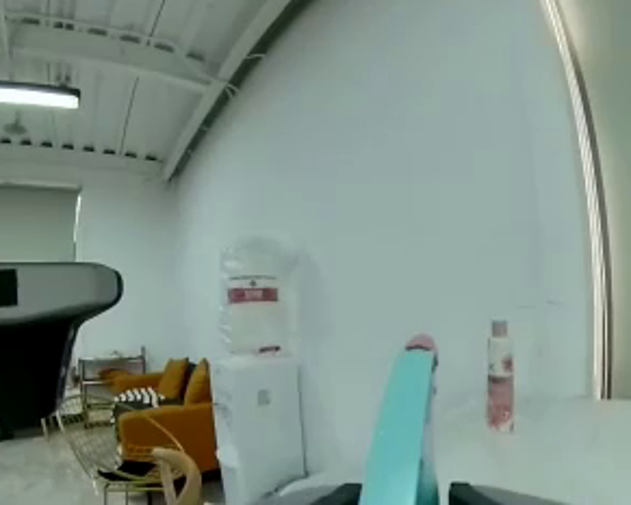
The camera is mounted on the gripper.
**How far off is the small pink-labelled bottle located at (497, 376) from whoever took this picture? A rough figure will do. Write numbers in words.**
Fifty centimetres

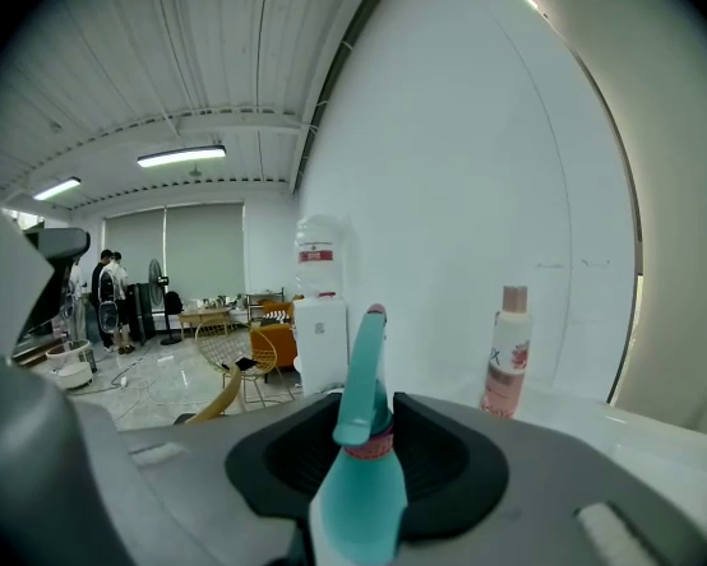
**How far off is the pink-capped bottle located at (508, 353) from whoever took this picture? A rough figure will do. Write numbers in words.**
Eighteen centimetres

